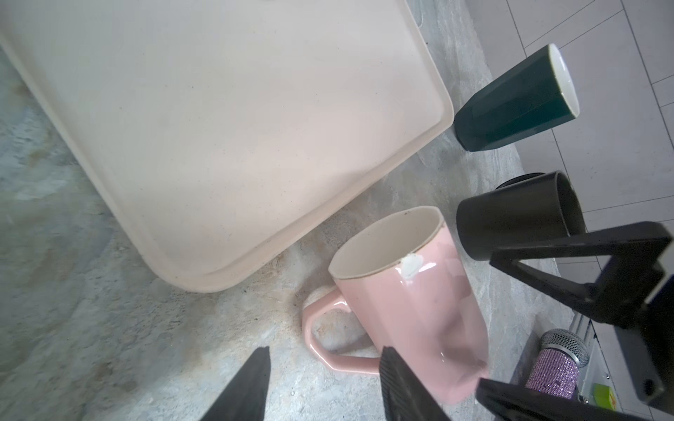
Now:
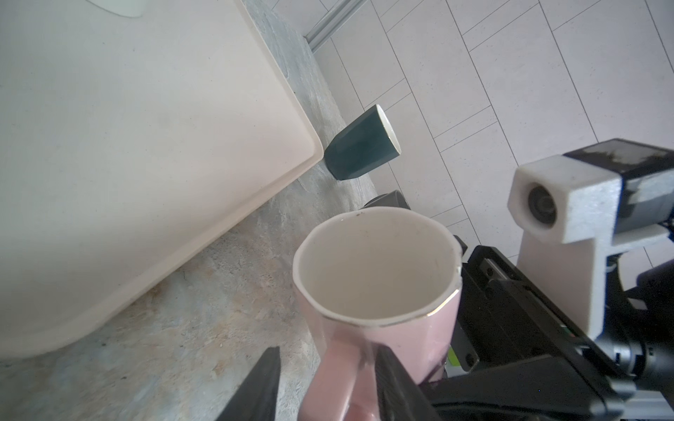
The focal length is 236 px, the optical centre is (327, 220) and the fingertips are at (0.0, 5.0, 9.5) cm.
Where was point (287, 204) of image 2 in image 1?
[401, 180]
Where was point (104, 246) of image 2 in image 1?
[249, 215]
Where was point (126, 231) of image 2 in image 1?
[263, 204]
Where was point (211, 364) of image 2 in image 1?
[316, 326]
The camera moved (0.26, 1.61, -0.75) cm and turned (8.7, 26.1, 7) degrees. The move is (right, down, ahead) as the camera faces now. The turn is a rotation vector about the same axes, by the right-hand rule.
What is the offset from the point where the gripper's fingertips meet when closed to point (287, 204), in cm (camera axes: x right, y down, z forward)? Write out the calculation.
In image 1: (401, 180)
Lens distortion: small, but non-square pixels can throw off triangulation
Estimated depth ~ 26.8 cm
Right of the camera = (x - centre x) * depth / focal length = (287 - 327) * 26.8 / 236 = -4.5 cm
Down from the camera = (y - centre y) * depth / focal length = (204 - 220) * 26.8 / 236 = -1.8 cm
From the fingertips = (right, down, depth) - fingertips = (-4.5, -1.8, 26.8) - (0.0, 5.0, 9.5) = (-4.5, -6.8, 17.3) cm
Is that point where the fingertips would close? no
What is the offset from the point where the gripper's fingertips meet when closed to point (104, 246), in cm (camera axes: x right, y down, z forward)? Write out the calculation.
In image 1: (249, 215)
Lens distortion: small, but non-square pixels can throw off triangulation
Estimated depth ~ 12.4 cm
Right of the camera = (x - centre x) * depth / focal length = (104 - 327) * 12.4 / 236 = -11.7 cm
Down from the camera = (y - centre y) * depth / focal length = (246 - 220) * 12.4 / 236 = 1.4 cm
From the fingertips = (right, down, depth) - fingertips = (-11.7, 1.4, 12.4) - (0.0, 5.0, 9.5) = (-11.7, -3.6, 2.9) cm
Is that point where the fingertips would close? no
